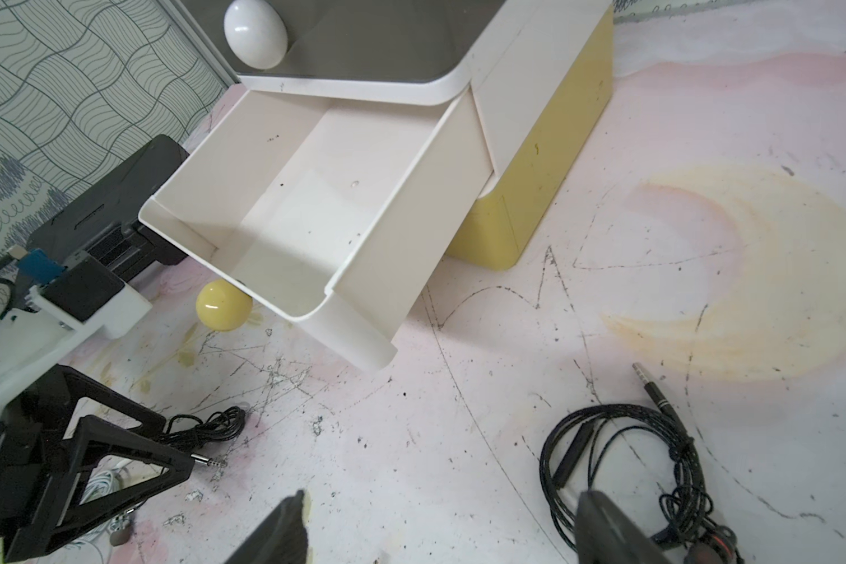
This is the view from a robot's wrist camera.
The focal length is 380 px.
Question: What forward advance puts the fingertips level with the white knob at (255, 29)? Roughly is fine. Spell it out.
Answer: One hundred fifty-two millimetres.

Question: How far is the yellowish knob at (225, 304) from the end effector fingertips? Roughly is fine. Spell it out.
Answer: One hundred seventy-two millimetres.

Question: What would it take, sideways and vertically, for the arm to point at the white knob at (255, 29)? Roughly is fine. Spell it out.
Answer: Ninety millimetres left / one hundred fifteen millimetres up.

